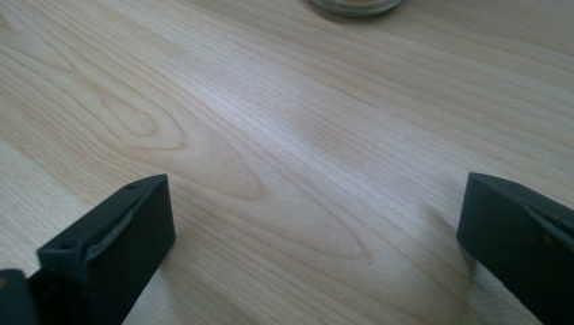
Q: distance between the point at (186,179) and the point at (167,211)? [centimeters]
2.1 cm.
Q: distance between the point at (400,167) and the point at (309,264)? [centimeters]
4.3 cm.
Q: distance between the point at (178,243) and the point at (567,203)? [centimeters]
11.8 cm.
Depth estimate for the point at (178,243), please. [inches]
3.4 in.
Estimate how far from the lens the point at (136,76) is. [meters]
0.113 m.
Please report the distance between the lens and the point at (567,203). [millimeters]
89 mm.
